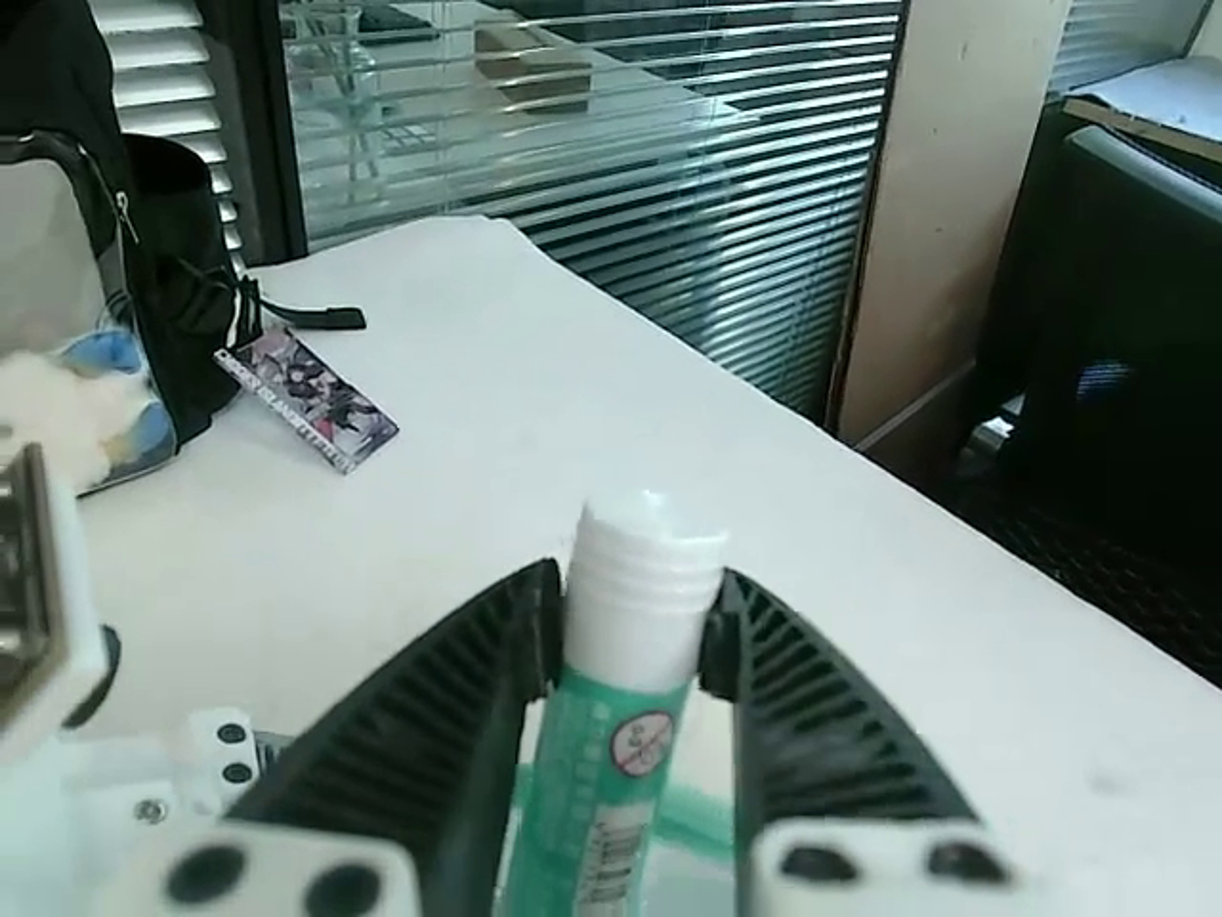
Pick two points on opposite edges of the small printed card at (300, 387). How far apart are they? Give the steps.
Real size ~ 8.7 cm
Edge pixels: (252, 343), (372, 452)
Size in pixels = sqrt((372 - 252)**2 + (452 - 343)**2) = 162 px
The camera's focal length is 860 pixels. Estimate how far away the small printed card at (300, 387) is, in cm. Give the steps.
Distance = focal length * real size / size in pixels = 860 * 8.7 / 162 = 46.2 cm
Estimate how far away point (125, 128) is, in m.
0.565
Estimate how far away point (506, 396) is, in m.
0.483
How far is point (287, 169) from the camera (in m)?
0.635
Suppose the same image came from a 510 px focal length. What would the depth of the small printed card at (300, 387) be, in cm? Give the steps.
Distance = focal length * real size / size in pixels = 510 * 8.7 / 162 = 27.4 cm
